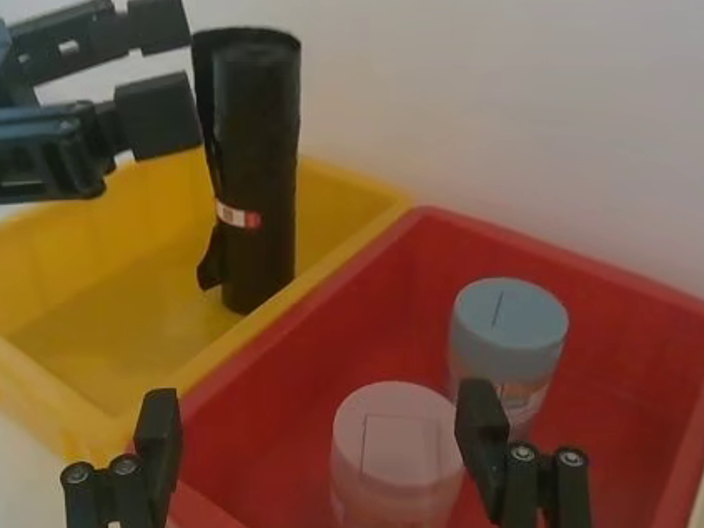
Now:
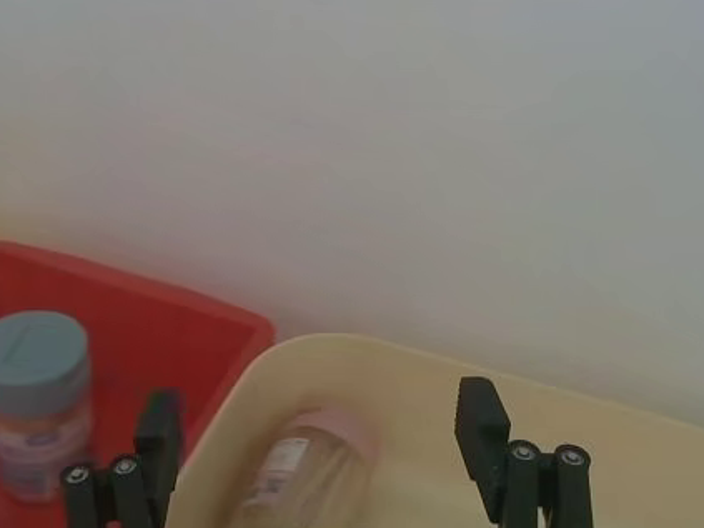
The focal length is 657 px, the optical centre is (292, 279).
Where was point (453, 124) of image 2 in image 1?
out of view
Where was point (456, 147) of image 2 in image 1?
out of view
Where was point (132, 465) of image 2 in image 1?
on the gripper
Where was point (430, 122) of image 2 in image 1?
out of view
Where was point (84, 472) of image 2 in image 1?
on the gripper
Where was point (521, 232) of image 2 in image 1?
out of view
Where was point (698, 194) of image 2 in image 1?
out of view
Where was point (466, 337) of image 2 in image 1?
out of view
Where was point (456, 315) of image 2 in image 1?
out of view
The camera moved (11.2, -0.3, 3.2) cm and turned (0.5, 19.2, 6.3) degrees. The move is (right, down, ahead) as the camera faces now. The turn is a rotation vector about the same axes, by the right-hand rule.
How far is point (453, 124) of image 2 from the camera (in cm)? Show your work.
In image 1: out of view, so can't triangulate
Depth by eye ≈ 27.7 cm
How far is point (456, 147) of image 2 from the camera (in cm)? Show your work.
In image 1: out of view, so can't triangulate
Depth by eye ≈ 28.2 cm
